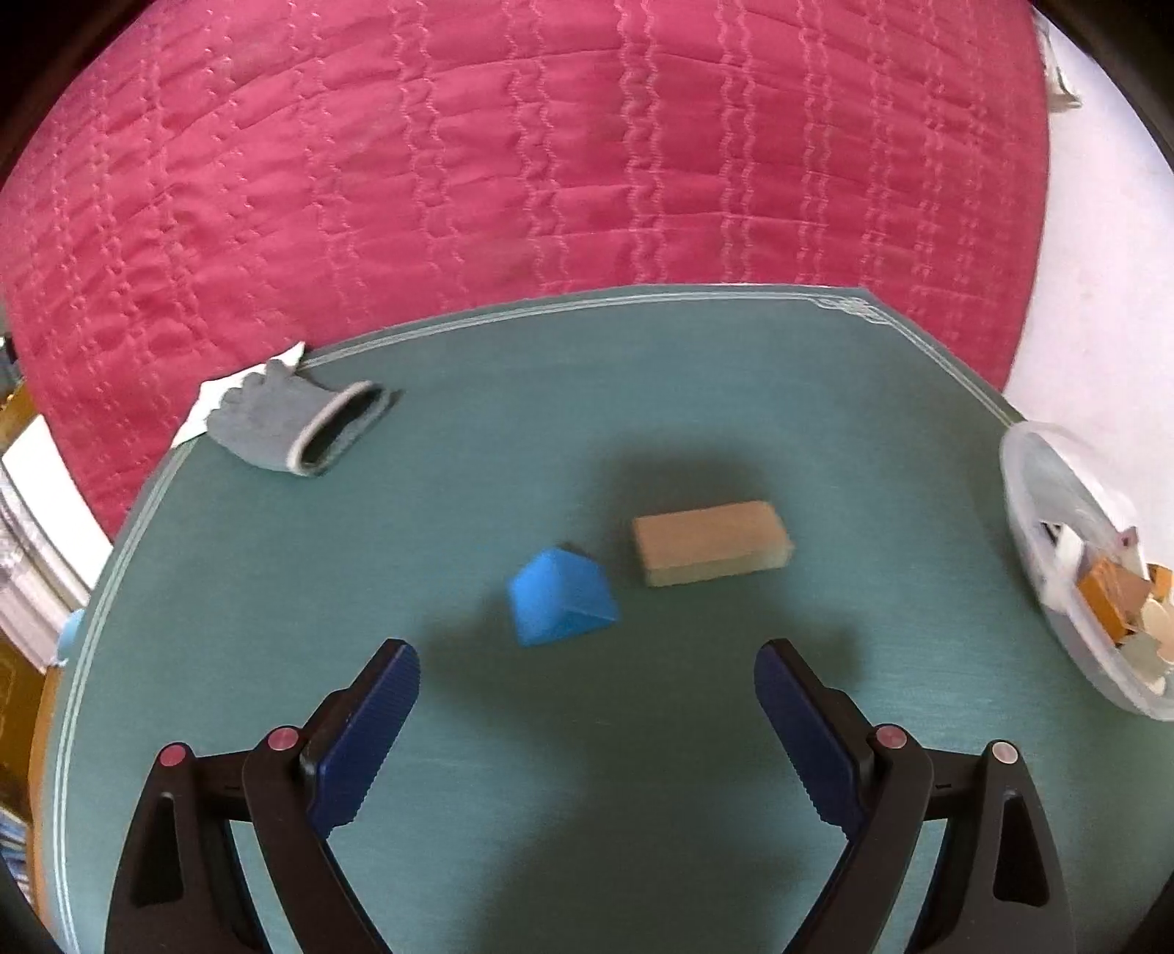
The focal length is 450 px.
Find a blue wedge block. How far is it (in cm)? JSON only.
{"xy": [562, 595], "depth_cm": 15.5}
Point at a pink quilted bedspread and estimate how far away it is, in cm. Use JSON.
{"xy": [514, 146], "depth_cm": 30.7}
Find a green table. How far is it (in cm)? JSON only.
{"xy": [441, 734], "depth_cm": 13.8}
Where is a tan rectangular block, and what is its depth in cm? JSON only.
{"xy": [714, 542], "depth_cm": 17.3}
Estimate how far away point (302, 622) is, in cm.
17.1
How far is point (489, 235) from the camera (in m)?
0.362
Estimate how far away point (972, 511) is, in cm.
19.1
